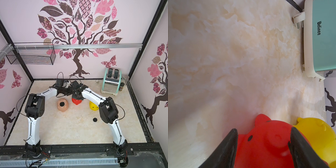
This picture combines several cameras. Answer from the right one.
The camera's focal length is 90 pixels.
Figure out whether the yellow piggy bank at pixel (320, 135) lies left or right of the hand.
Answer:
right
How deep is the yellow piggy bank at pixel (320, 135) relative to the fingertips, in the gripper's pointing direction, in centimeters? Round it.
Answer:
8 cm
